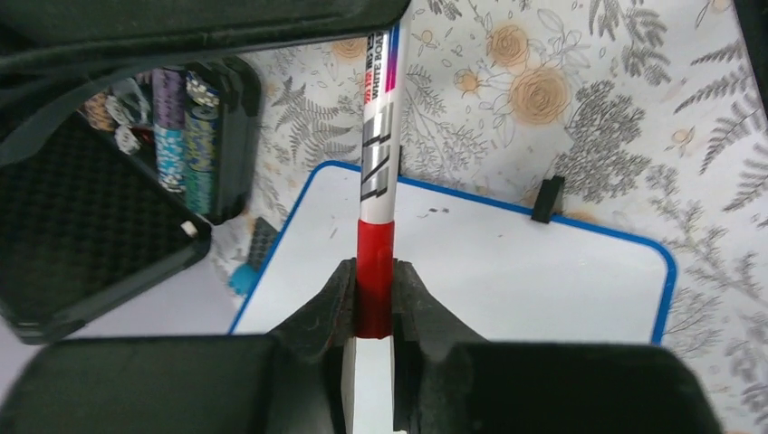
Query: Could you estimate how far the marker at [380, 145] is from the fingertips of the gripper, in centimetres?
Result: ~6.2cm.
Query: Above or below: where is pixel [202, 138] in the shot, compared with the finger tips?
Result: Above.
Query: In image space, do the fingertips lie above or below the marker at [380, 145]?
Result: Below.
